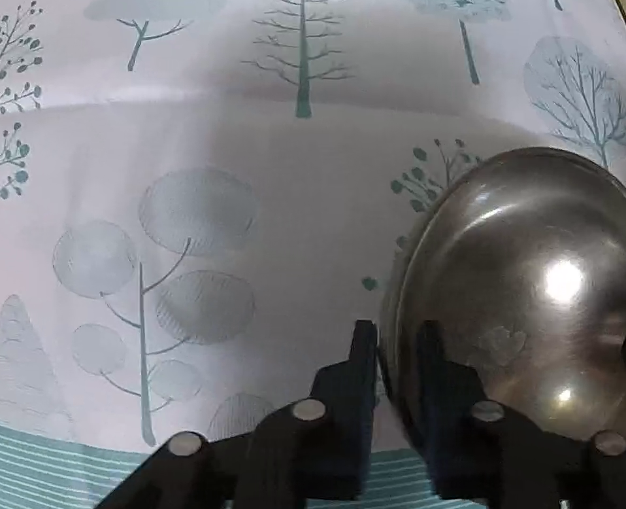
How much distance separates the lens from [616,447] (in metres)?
0.056

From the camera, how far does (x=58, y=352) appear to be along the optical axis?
0.428 ft

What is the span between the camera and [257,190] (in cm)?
14.9

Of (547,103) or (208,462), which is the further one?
(547,103)

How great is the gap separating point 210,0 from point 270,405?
17.6 centimetres

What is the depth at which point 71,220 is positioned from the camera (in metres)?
0.138

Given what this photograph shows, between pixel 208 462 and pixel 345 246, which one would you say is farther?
pixel 345 246

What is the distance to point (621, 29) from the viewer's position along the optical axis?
0.199 meters

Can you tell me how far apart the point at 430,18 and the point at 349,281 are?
13.8 cm

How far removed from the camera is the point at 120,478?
0.126m

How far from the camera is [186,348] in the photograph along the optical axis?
0.452 ft

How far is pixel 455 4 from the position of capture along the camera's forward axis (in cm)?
17.6

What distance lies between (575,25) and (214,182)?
0.241 m

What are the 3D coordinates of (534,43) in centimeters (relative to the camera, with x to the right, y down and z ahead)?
(12.1, -12.0, 17.9)

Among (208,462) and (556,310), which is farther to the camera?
(556,310)

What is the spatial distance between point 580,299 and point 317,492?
111mm

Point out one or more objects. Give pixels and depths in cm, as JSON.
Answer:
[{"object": "steel bowl", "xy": [530, 286], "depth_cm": 12.3}, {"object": "counter", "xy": [234, 129], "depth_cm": 15.1}]

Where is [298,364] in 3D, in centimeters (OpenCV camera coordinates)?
(-0.6, 3.9, 14.2)
